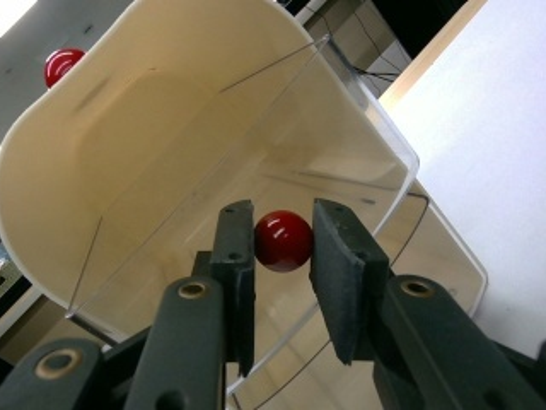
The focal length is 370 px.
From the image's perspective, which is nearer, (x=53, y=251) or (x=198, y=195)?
(x=198, y=195)

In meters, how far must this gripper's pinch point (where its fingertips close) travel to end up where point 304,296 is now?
0.023

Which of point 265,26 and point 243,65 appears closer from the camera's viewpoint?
point 265,26

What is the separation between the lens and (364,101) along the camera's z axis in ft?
0.458

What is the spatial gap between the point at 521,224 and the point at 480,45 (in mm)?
273

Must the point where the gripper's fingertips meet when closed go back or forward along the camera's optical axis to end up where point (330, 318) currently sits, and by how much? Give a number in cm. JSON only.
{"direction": "back", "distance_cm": 3.3}

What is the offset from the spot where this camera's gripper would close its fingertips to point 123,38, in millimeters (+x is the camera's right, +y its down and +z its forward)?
(-51, -61, 3)

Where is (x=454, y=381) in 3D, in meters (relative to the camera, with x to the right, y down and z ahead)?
(0.023, 0.023, 0.049)

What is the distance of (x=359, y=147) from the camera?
15.9 cm

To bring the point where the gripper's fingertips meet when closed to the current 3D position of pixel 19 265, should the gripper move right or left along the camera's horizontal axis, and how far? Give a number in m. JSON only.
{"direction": "left", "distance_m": 0.083}

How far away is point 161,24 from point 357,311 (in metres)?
0.126

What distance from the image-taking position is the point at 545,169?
23.8 centimetres

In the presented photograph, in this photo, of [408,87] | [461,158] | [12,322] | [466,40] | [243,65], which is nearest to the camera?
[243,65]

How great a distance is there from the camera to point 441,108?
0.377m

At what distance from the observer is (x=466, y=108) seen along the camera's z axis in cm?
34.6

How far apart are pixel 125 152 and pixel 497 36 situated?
39.3 centimetres

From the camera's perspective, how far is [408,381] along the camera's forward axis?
0.064 meters

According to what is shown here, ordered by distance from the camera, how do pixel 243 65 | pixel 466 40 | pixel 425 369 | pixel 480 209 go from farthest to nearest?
pixel 466 40, pixel 480 209, pixel 243 65, pixel 425 369

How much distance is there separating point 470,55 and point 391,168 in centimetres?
34.2

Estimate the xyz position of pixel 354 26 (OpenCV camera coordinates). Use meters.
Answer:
(0.333, -0.737, 1.546)

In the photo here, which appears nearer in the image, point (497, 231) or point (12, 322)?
point (497, 231)

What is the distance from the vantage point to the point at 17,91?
353.3 cm

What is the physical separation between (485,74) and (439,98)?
0.149 feet

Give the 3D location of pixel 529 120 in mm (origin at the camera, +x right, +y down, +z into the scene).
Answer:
(187, -62, 279)

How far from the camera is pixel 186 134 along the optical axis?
0.258 meters

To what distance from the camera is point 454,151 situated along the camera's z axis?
31.4 centimetres

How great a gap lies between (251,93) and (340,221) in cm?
15.2
